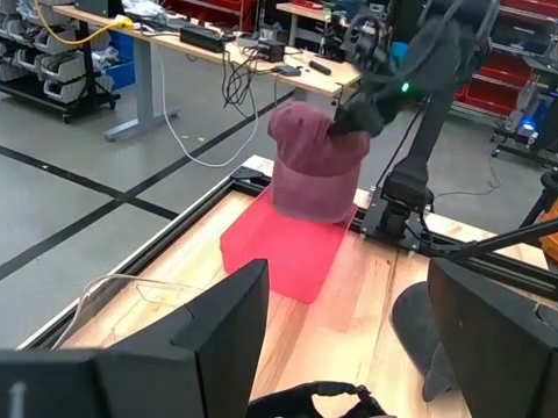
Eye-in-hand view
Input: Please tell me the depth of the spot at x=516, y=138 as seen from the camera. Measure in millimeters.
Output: 3932mm.
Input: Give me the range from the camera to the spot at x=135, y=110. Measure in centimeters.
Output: 325.4cm.
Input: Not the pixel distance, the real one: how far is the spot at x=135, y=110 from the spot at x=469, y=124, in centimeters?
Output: 366.8cm.
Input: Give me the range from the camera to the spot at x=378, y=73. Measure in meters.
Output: 0.484m.
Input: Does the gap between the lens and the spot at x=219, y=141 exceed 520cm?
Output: Nope.
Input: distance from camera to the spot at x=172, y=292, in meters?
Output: 0.604m.
